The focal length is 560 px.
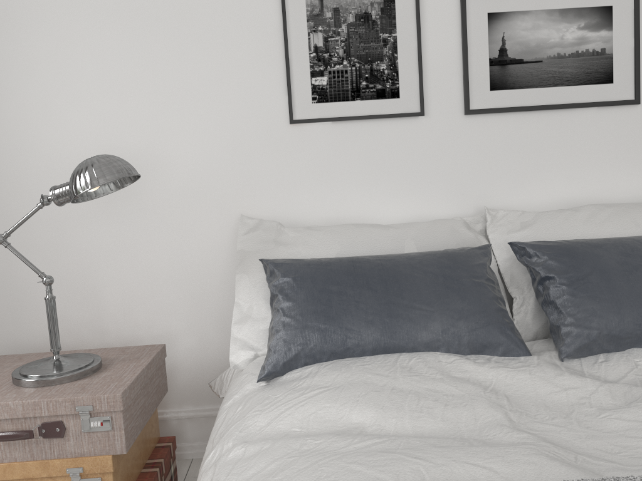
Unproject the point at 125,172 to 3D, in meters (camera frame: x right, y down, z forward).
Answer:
(-0.60, -0.21, 1.70)

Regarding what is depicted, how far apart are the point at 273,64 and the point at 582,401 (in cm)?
162

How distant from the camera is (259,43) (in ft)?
7.25

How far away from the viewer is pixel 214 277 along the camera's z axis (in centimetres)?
230

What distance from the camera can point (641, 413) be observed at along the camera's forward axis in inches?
51.6

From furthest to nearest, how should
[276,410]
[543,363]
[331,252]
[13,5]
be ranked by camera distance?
[13,5]
[331,252]
[543,363]
[276,410]

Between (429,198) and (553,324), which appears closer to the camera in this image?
(553,324)

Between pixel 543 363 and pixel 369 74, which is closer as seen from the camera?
pixel 543 363

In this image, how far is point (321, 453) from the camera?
3.89ft

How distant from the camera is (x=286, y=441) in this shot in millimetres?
1267

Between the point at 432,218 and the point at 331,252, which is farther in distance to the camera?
the point at 432,218

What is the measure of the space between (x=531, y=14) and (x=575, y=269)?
3.60 ft

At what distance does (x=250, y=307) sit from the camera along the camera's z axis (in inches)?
75.6

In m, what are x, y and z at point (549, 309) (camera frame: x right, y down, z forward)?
(0.73, 0.22, 1.77)

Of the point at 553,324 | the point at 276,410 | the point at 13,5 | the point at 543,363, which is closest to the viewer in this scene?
the point at 276,410

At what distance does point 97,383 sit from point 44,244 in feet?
2.72

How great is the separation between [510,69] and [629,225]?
0.76m

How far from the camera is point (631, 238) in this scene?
1.88 metres

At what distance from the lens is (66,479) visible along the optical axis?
1625 mm

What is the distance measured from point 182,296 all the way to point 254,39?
1.08 meters

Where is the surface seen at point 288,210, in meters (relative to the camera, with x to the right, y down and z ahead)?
(-0.13, -0.12, 2.28)

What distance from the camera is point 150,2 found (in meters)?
2.18

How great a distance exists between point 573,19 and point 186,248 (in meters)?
1.81
